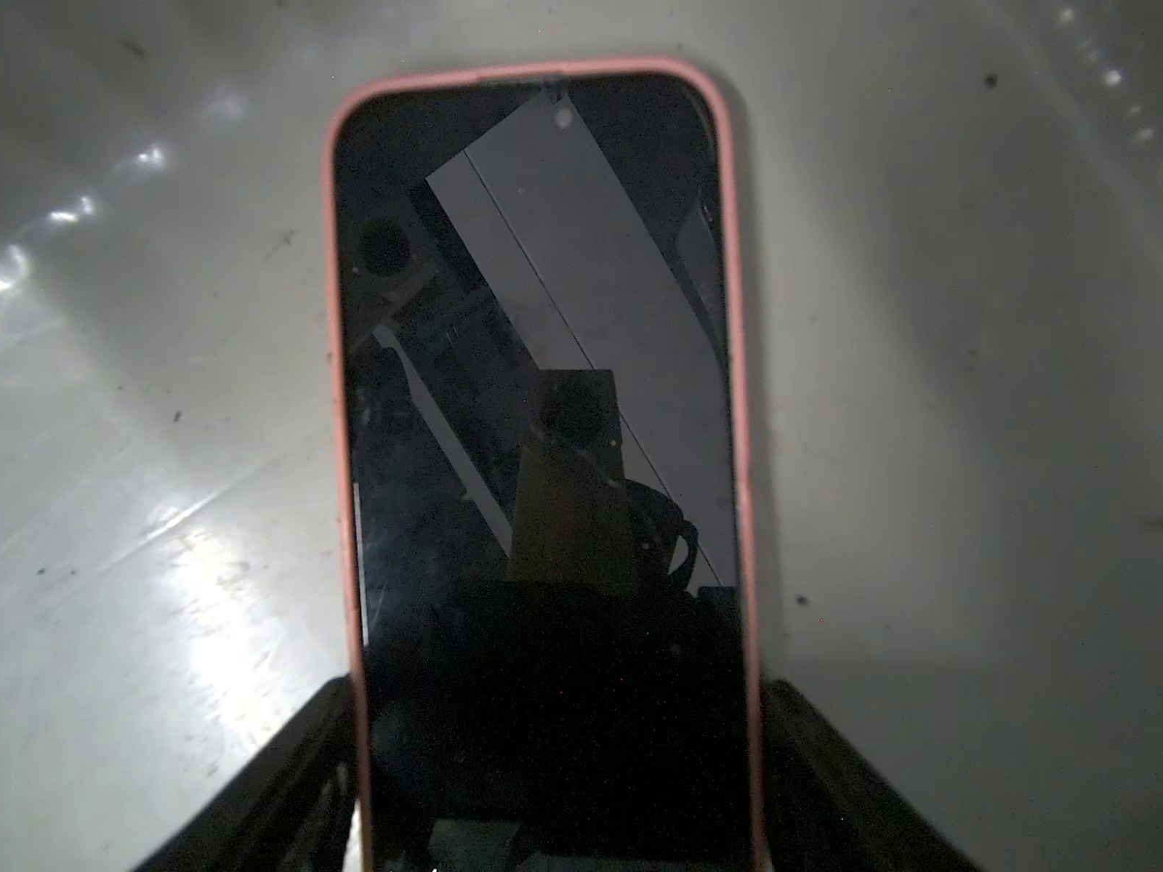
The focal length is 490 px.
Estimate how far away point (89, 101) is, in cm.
10.3
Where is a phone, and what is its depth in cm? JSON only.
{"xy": [535, 259], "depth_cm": 9.1}
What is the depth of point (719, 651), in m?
0.090
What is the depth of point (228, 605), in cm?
9.9
